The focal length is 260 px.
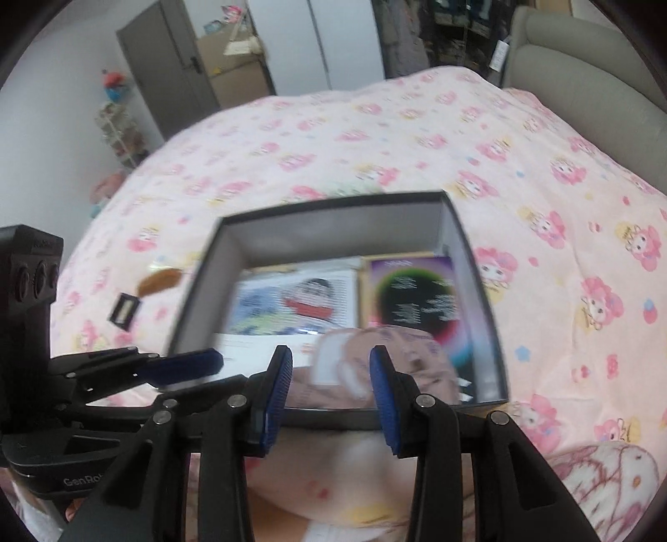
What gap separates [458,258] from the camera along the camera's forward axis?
252mm

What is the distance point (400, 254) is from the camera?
334mm

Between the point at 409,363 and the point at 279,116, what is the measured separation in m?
0.90

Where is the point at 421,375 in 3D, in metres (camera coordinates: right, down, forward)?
(0.077, 0.077, 0.198)

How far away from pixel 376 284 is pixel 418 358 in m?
0.10

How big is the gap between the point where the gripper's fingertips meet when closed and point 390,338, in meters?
0.11

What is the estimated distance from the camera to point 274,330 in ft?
0.92

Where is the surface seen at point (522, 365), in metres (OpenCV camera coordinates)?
(0.210, 0.089, 0.215)

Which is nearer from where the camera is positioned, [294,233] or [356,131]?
[294,233]

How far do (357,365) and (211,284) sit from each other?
197 mm

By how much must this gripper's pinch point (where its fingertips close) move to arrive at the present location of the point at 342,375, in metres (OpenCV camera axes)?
(0.010, 0.044, 0.089)

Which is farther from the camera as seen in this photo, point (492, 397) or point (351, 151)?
point (351, 151)

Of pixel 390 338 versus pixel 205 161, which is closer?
pixel 390 338

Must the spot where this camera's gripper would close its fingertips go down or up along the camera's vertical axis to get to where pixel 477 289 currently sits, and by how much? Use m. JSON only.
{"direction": "up", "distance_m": 0.031}

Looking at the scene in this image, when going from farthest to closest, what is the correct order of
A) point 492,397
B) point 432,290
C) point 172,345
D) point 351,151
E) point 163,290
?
point 351,151
point 163,290
point 432,290
point 172,345
point 492,397

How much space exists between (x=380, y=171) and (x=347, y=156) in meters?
0.10

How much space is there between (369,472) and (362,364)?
0.11 meters

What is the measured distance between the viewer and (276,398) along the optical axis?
3.40 inches

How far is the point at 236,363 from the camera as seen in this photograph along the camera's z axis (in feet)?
0.86

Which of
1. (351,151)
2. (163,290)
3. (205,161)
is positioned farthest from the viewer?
(205,161)

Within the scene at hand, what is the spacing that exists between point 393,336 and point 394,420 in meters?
0.17

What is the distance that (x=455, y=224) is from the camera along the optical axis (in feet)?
0.81

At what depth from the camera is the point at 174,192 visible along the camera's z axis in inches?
23.36

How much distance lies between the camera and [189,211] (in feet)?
1.72

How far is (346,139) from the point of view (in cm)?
57.3

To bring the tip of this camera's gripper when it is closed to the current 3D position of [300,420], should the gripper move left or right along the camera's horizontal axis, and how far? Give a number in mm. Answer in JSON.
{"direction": "left", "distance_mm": 26}

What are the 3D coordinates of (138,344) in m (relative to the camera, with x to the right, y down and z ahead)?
(-0.325, 0.102, 0.339)
